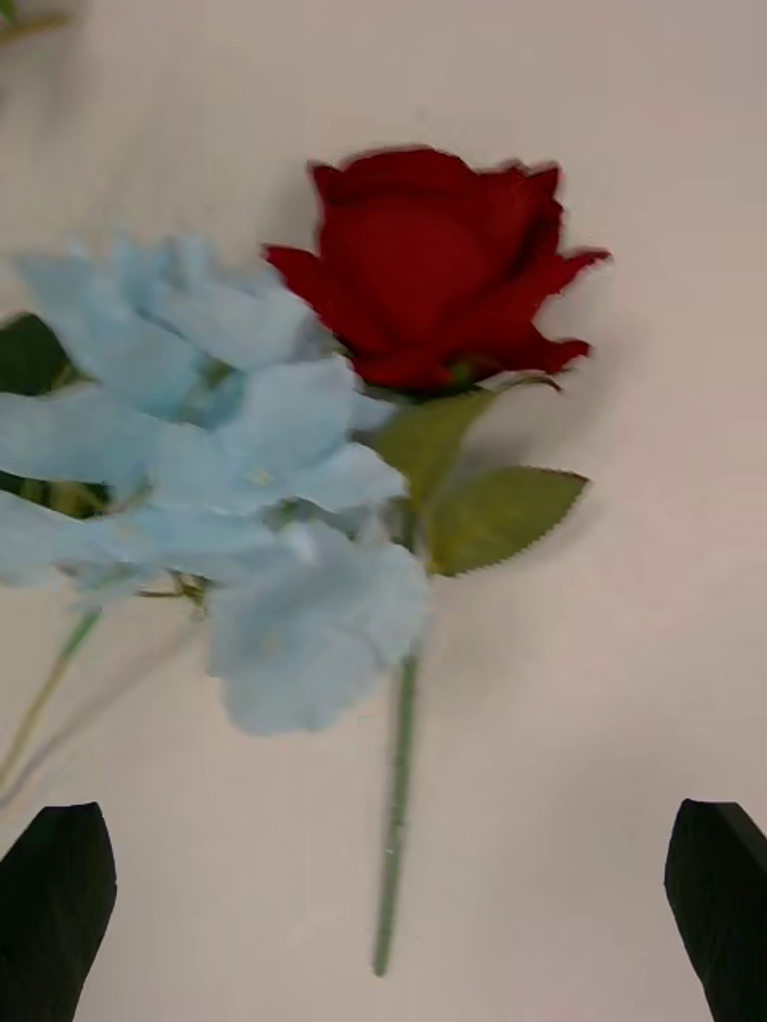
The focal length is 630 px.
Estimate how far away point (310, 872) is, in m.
0.283
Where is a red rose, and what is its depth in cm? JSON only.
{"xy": [429, 265], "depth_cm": 15.0}
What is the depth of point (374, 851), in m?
0.275
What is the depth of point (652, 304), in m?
0.203
